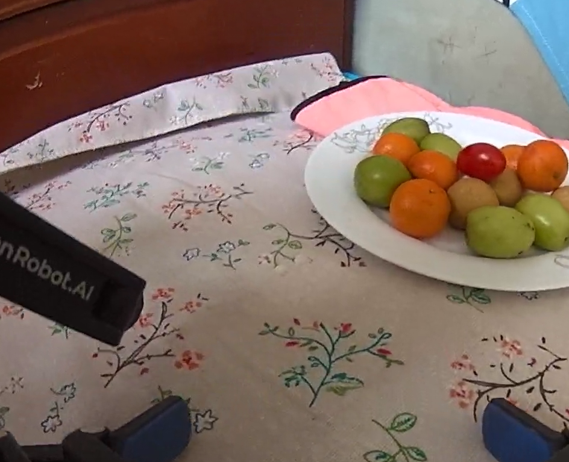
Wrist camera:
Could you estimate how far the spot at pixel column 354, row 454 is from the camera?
13.3 centimeters
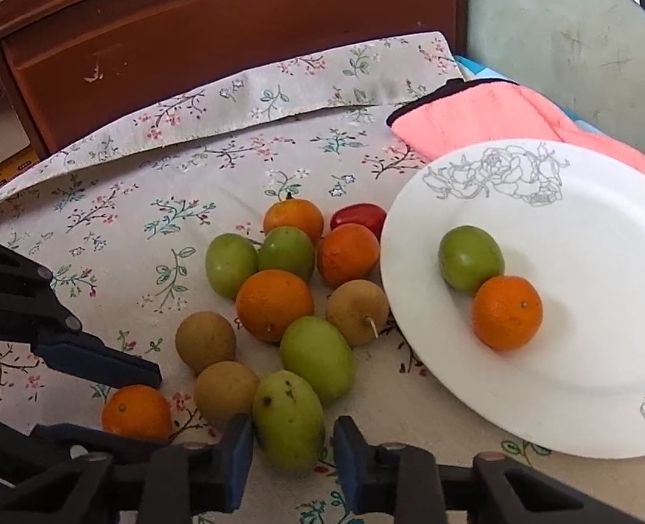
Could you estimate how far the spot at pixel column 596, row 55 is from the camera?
31.9 centimeters
